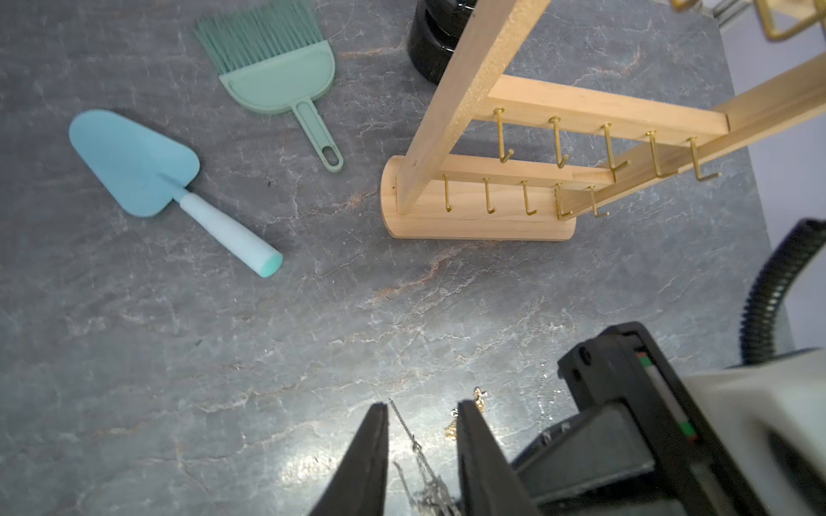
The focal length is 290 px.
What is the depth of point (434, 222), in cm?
32.7
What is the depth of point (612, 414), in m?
0.10
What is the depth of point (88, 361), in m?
0.24
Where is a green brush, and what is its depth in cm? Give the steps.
Location: (268, 47)
Opposite edges: (246, 107), (334, 64)
Apparent size = sqrt((334 - 246)^2 + (107 - 64)^2) = 98 px
Physical size: about 10.7 cm
Depth = focal length * physical size / apparent size = 290 * 10.7 / 98 = 31.7 cm
